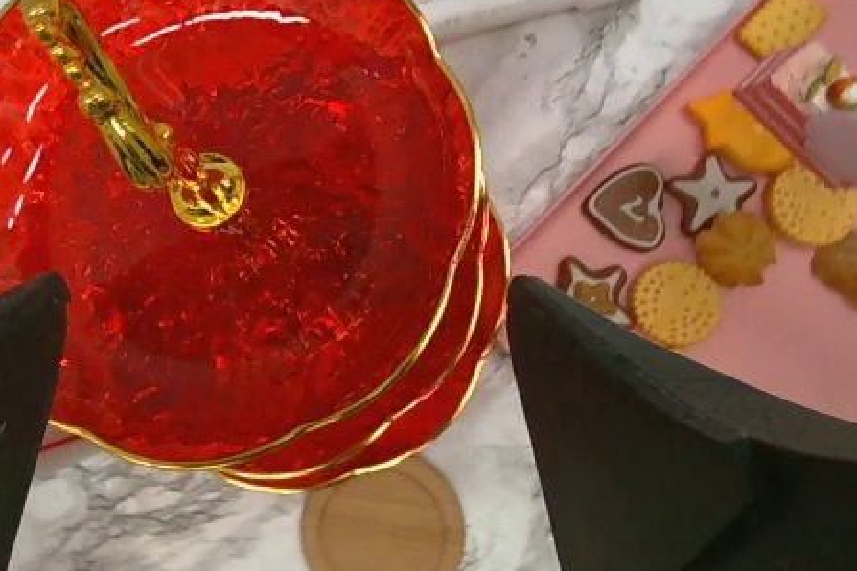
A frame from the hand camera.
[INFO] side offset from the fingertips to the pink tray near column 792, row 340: right 271 millimeters
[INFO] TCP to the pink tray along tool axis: 123 millimeters
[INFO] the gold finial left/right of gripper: left
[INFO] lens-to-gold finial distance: 229 millimeters
